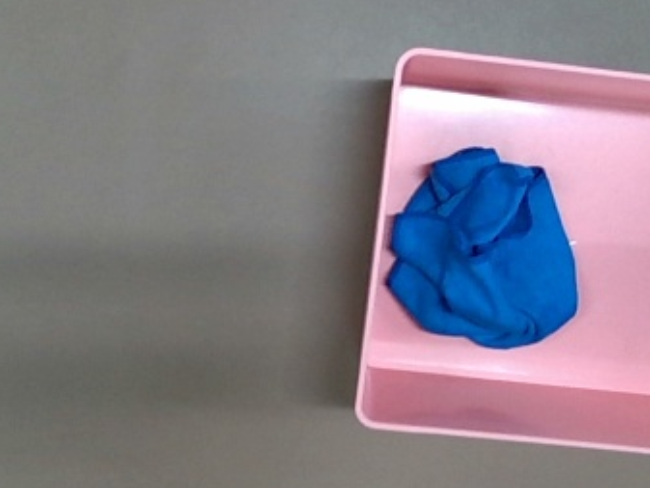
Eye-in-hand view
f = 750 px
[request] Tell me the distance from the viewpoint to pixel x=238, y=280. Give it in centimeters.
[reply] 57.2 cm.
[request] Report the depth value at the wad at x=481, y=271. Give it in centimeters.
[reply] The wad at x=481, y=271 sits about 54.8 cm away.
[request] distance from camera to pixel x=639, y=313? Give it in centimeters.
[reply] Estimated at 58.2 cm.
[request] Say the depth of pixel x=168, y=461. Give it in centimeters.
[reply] Estimated at 59.2 cm.
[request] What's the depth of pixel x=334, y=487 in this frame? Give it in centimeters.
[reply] Its depth is about 59.8 cm.
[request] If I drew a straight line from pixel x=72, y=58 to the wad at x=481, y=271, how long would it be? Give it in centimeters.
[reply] approx 33.8 cm
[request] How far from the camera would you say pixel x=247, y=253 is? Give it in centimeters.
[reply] The camera is 57.0 cm from pixel x=247, y=253.
